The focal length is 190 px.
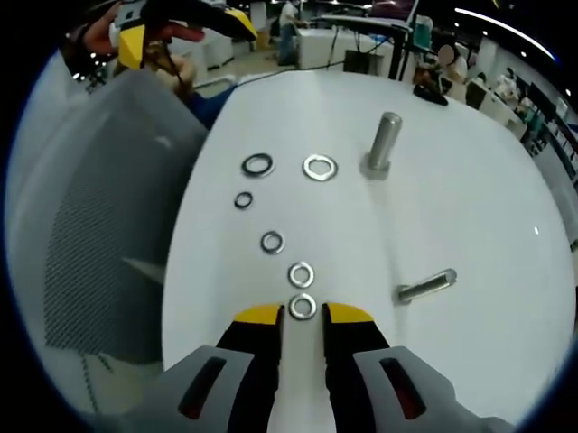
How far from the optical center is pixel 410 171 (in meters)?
0.185

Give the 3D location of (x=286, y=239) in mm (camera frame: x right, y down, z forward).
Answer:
(-7, 15, 149)

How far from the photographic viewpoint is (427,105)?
30.0 cm

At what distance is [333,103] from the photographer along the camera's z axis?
266 mm

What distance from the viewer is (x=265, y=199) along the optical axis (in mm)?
169

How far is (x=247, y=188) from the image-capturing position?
17.8cm

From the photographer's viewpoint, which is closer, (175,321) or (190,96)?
(175,321)

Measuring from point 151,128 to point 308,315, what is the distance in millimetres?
269

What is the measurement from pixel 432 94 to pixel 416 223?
16.17 inches

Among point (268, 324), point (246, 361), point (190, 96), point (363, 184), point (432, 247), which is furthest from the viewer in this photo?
point (190, 96)

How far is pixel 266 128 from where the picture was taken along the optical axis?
229mm

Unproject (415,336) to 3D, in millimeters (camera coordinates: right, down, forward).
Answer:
(91, 88, 103)

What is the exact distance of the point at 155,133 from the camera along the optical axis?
0.178 metres

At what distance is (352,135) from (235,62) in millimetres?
5157

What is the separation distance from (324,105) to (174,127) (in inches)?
8.99

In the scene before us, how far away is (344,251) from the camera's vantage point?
14.3 centimetres

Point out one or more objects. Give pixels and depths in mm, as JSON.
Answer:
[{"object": "small washer", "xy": [302, 308], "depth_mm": 122}, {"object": "large bolt", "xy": [385, 145], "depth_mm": 148}, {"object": "small bolt", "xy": [426, 287], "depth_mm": 86}]

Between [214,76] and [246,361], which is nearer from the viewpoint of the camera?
[246,361]
